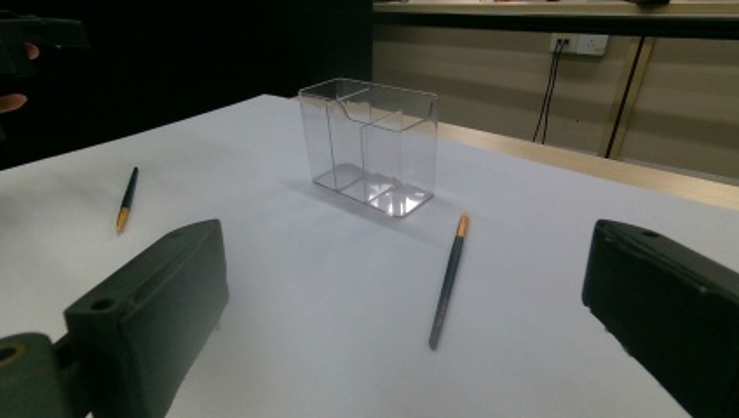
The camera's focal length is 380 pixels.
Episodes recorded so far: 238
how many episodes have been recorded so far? 238 episodes
Say the depth of pixel (619, 96). Answer in cm. 128.3 cm
Between pixel (276, 326) and the box at (370, 155), what's the distance in cm? 16.2 cm
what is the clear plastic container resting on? On the white table
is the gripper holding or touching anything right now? No, the jaws are open and not holding anything.
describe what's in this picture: An open dark gripper over a white table that has a clear divided plastic container and two slim dark sticks with gold-coloured ends, with a wall socket and cables in the background.
Quick one: pixel (581, 183) or pixel (469, 119), which is farther out from the camera? pixel (469, 119)
Tell me the distance from the viewpoint to the box at (370, 155). Answer in cm. 33.4 cm
